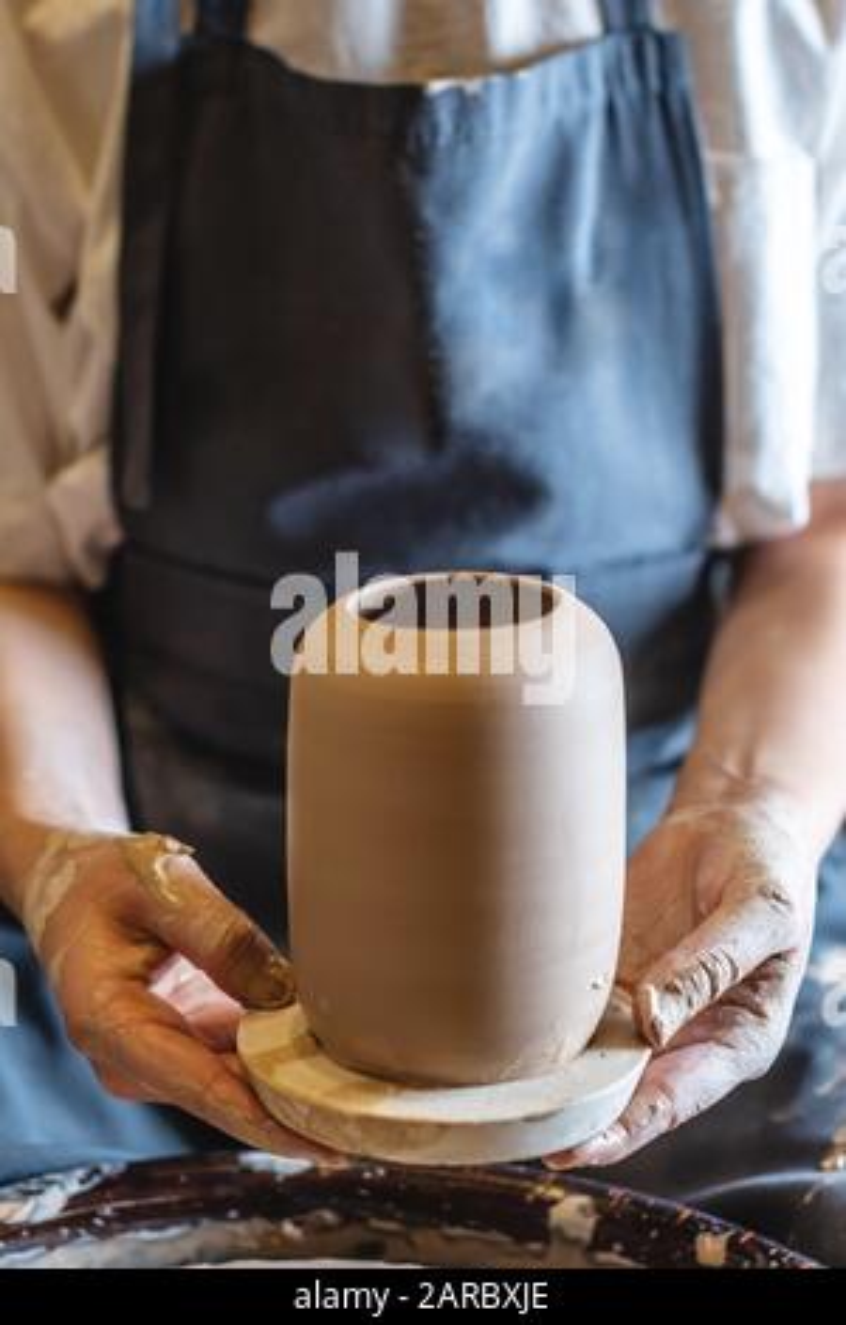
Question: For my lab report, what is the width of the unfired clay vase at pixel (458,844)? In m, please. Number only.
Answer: 0.12

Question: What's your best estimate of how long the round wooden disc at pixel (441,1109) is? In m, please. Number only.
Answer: 0.13

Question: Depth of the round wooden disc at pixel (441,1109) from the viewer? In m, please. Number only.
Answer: 1.22

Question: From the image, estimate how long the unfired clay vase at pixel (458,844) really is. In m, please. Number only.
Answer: 0.18

